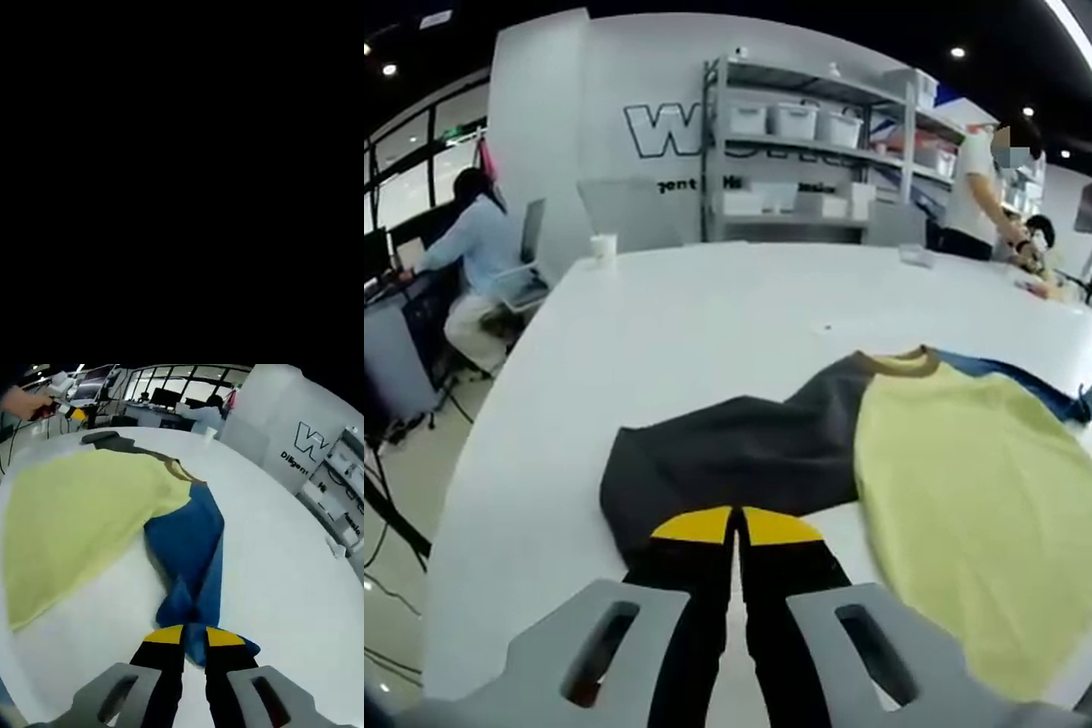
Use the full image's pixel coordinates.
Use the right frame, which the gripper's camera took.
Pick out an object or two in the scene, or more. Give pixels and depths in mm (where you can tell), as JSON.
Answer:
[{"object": "metal shelf rack", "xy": [813, 146], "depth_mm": 1698}, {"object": "white shirt", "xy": [964, 199], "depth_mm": 1052}, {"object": "garment", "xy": [964, 485], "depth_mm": 213}, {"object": "white counter", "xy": [707, 327], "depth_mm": 467}, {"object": "tan collar", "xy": [907, 361], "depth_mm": 378}, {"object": "blue sleeve", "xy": [1026, 382]}]

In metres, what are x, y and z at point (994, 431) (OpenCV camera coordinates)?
(0.295, 0.076, 0.263)

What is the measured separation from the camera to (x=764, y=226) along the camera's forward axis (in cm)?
241.3

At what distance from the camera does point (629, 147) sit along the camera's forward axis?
1.953m

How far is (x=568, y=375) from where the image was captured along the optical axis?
0.365 meters

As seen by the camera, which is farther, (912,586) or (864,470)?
(864,470)

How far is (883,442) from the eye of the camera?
26.5 cm

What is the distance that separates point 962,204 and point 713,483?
162.9cm

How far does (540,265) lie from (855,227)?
8.251 feet

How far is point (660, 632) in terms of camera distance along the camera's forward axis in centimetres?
4.4

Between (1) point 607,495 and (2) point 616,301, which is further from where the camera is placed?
(2) point 616,301

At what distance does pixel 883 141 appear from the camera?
2.207m

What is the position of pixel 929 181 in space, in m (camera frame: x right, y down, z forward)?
(2.137, -1.980, 2.559)

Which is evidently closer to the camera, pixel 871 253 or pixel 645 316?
pixel 645 316

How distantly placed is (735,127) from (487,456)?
2096 millimetres

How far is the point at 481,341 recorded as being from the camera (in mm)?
1439

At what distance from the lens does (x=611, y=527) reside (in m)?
0.198

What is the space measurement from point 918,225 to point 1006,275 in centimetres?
101.9
